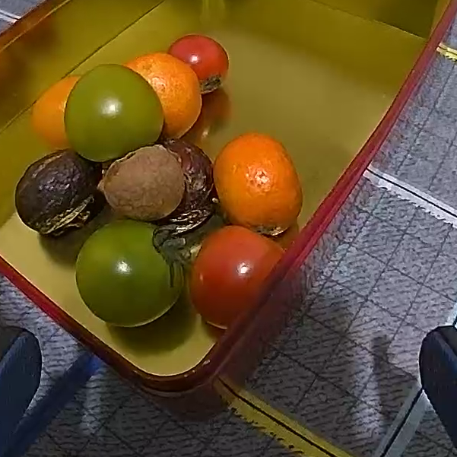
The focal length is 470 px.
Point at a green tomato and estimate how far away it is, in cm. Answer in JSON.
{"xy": [112, 114], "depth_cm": 16.0}
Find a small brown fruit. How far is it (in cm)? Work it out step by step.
Location: (142, 185)
Edge pixels: (110, 204), (181, 167)
Apparent size = √((181 − 110)² + (204 − 167)²) = 80 px
Actual size ≈ 2.7 cm
Depth = focal length × actual size / apparent size = 470 × 2.7 / 80 = 15.9 cm
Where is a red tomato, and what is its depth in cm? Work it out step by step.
Location: (231, 268)
Edge pixels: (202, 317), (253, 231)
Apparent size = √((253 − 202)² + (317 − 231)²) = 100 px
Actual size ≈ 3.2 cm
Depth = focal length × actual size / apparent size = 470 × 3.2 / 100 = 15.0 cm
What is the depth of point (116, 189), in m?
0.150
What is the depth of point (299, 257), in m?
0.124
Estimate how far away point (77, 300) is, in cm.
17.3
